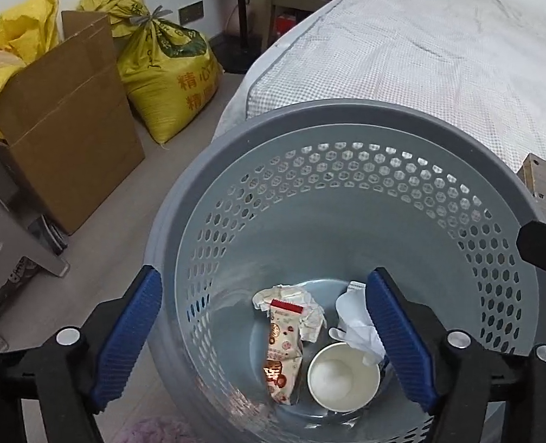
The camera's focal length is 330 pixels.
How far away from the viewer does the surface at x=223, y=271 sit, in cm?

27.3

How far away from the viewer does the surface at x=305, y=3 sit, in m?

1.062

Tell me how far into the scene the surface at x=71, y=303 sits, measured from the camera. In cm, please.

78.9

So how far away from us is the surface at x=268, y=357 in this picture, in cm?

34.0

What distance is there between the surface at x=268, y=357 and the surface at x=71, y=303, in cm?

71.6

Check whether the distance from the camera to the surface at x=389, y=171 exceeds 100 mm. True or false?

true

